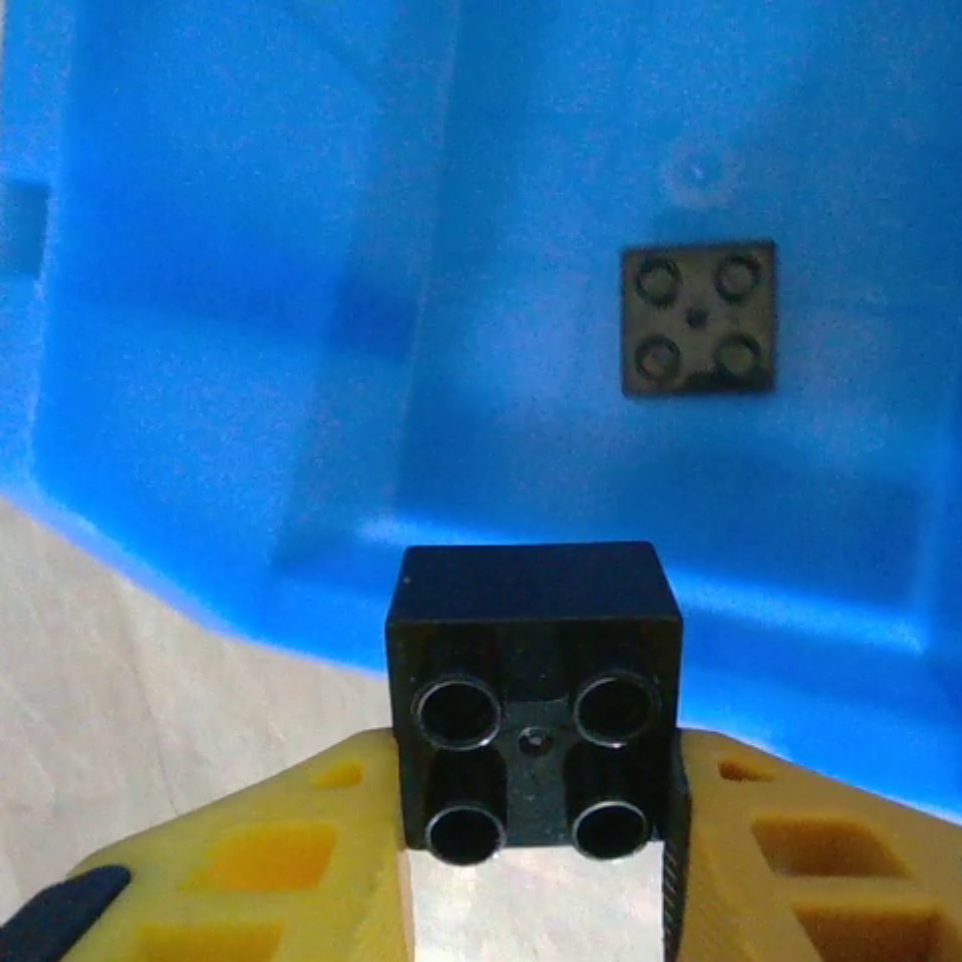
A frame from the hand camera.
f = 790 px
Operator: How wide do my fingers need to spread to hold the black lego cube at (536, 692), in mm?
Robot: The black lego cube at (536, 692): about 31 millimeters.
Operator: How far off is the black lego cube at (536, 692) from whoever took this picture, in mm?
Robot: 84 millimeters, roughly.
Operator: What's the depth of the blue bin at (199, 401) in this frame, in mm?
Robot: Roughly 122 millimeters from the viewpoint.
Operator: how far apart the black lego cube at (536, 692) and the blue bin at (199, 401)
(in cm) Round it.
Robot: It's about 7 centimeters.
